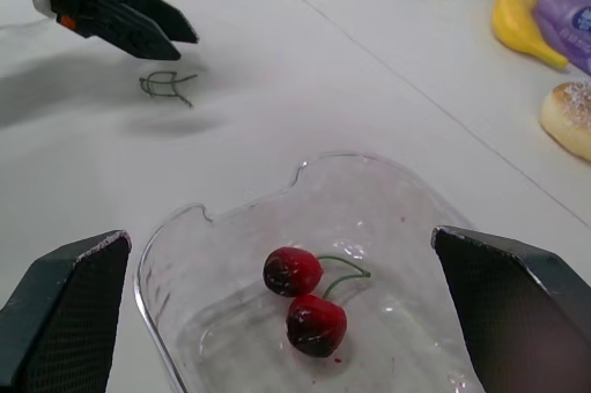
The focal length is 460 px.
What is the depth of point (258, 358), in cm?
23.8
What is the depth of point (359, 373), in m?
0.234
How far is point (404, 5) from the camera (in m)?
0.502
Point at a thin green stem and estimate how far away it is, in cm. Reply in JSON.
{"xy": [366, 275], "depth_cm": 26.9}
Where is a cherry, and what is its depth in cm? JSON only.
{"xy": [292, 273], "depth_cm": 24.3}
